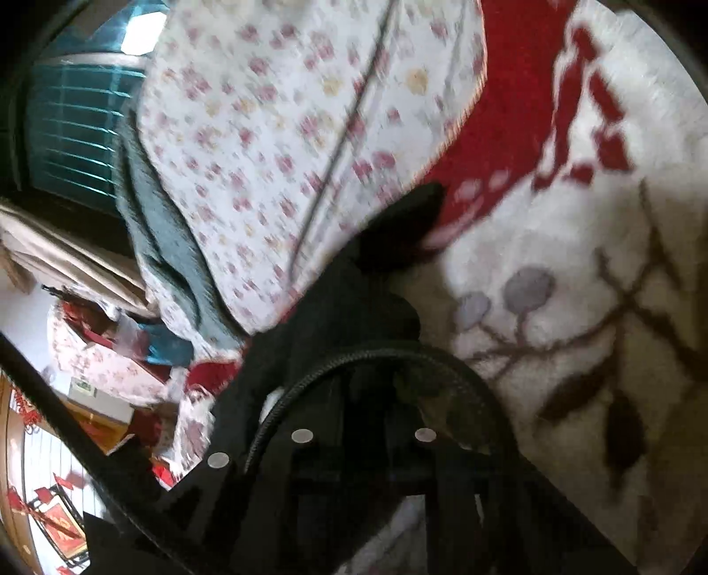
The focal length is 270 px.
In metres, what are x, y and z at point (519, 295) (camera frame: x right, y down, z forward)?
(0.072, -0.008, 0.105)

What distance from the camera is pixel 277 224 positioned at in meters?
0.37

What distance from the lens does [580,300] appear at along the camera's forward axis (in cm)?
8.0

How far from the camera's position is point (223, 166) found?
0.36 metres

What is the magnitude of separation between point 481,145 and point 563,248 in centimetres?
13.4

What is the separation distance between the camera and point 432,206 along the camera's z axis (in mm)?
189

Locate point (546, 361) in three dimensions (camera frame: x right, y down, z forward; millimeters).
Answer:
(71, 18, 83)

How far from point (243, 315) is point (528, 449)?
0.60 m

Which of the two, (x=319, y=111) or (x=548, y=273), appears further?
(x=319, y=111)

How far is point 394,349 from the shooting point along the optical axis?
0.323ft

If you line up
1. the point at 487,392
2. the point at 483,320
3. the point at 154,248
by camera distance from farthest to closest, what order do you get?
the point at 154,248 → the point at 483,320 → the point at 487,392

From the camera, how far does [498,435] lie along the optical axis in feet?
0.25

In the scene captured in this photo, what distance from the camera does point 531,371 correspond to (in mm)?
85

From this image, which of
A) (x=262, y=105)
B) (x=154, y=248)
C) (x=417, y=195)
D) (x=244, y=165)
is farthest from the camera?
(x=154, y=248)

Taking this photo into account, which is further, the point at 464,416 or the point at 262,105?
the point at 262,105

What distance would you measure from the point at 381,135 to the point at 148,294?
119.9cm

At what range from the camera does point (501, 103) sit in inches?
5.76

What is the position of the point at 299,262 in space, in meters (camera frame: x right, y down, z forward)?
(-0.085, -0.077, 0.402)

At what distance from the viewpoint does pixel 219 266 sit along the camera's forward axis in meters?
0.52

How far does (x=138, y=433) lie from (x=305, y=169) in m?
1.86

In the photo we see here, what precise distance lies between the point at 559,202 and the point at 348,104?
230mm

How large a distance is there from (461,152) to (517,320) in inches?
6.93

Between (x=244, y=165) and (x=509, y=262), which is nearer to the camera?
(x=509, y=262)
